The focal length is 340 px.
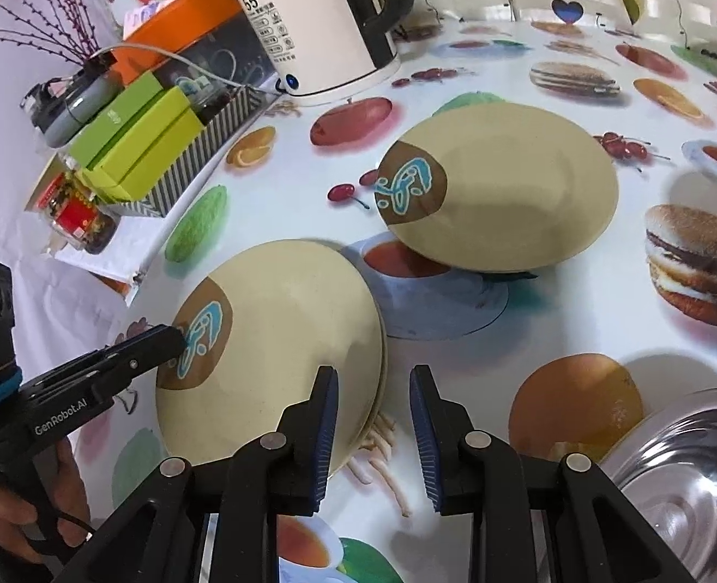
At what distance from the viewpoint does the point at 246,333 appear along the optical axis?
0.588 feet

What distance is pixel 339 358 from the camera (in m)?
0.16

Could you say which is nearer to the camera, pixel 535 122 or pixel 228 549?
pixel 228 549

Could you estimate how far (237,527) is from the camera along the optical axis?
5.0cm

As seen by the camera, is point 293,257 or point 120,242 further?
point 120,242

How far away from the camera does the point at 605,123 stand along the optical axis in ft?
0.61

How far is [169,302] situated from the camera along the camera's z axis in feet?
0.84

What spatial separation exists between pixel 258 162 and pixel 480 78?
0.777ft

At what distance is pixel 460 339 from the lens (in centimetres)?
15.4

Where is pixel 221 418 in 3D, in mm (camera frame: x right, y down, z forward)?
(-72, 66, 155)

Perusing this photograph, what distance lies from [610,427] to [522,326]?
66mm

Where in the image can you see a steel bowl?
[708, 498]

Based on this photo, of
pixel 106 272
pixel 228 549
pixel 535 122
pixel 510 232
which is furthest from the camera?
pixel 106 272

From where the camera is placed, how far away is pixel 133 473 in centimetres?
18.5

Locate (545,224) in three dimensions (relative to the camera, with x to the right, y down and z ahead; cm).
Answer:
(9.9, -3.6, 15.6)

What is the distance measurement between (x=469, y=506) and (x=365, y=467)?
84 mm

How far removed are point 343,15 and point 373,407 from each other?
34.3 centimetres

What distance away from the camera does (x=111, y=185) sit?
0.33 m
